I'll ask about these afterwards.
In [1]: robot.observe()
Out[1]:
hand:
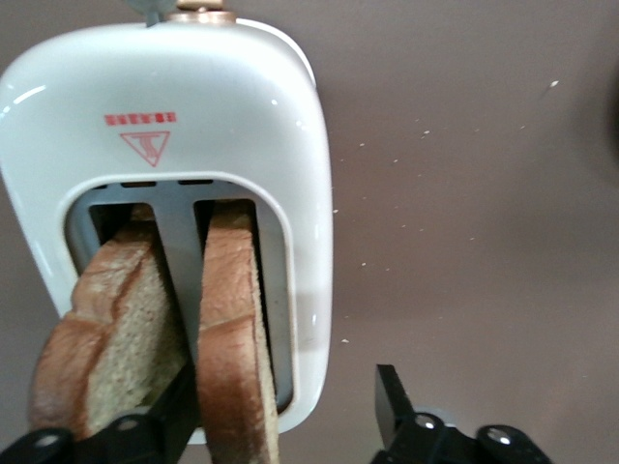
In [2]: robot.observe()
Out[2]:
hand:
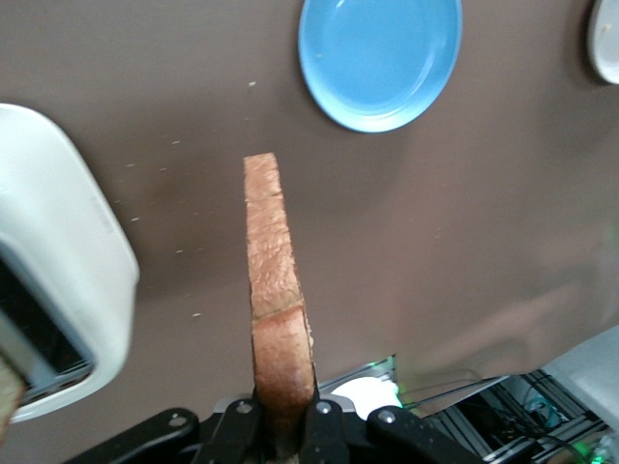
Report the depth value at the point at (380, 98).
45.5 cm

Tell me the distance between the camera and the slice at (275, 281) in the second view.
12.9 cm

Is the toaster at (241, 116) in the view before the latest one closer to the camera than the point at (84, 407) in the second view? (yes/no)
yes

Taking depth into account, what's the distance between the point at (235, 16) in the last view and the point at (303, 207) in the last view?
22.9 cm

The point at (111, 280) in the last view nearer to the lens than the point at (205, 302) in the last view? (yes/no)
yes

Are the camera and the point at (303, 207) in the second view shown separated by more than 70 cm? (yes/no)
no

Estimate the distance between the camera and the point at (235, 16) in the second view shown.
37.0 cm

